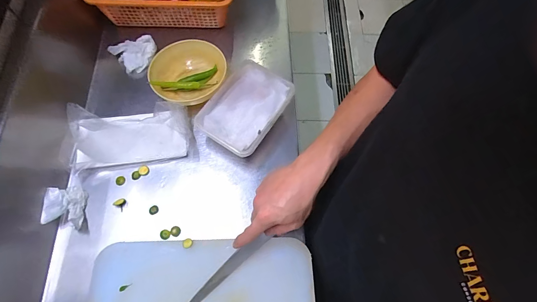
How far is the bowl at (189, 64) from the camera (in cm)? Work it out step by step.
Edge pixels: (147, 72), (226, 72)
Physical size ~ 16.1 cm
Size in the image = 226 - 147 = 79 px
Focal length ~ 290 px
Distance from the camera = focal length * physical size / size in the image = 290 * 16.1 / 79 = 59.1 cm
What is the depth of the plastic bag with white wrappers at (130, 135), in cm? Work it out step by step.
Edge pixels: (72, 137), (192, 125)
Physical size ~ 21.4 cm
Size in the image = sqrt((192 - 72)**2 + (137 - 125)**2) = 121 px
Distance from the camera = focal length * physical size / size in the image = 290 * 21.4 / 121 = 51.3 cm
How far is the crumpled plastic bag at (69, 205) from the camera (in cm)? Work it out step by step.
Edge pixels: (40, 220), (87, 220)
Physical size ~ 7.8 cm
Size in the image = 87 - 40 = 47 px
Distance from the camera = focal length * physical size / size in the image = 290 * 7.8 / 47 = 48.1 cm
